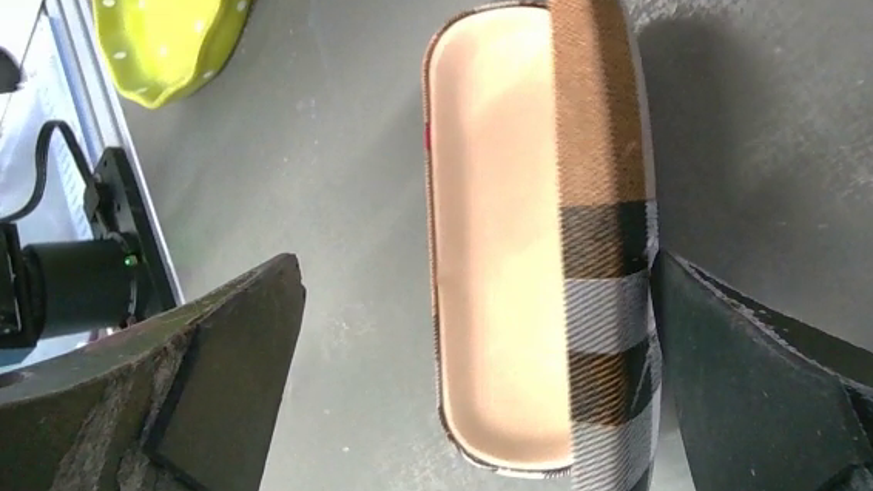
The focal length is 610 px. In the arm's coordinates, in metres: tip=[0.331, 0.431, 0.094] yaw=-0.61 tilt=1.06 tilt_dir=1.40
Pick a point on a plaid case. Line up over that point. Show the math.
Plaid case: at (608, 215)
Spot straight below the gripper: (607, 252)
Offset right in the image ≈ 0.033 m
Offset up in the image ≈ 0.013 m
Image right, in the arm's axes = (cos(yaw), sin(yaw)) = (cos(-0.61), sin(-0.61)) = (0.820, -0.573)
Image up, in the arm's axes = (-sin(yaw), cos(yaw)) = (0.573, 0.820)
Move = offset right × image right + offset up × image up = 0.033 × (0.820, -0.573) + 0.013 × (0.573, 0.820) = (0.035, -0.008) m
Target = tip + move = (0.331, 0.431) + (0.035, -0.008) = (0.366, 0.423) m
Length of the move = √(0.035² + (-0.008)²) = 0.036 m
Lined up before the move (within 0.02 m)? 0.036 ≥ 0.02, so no
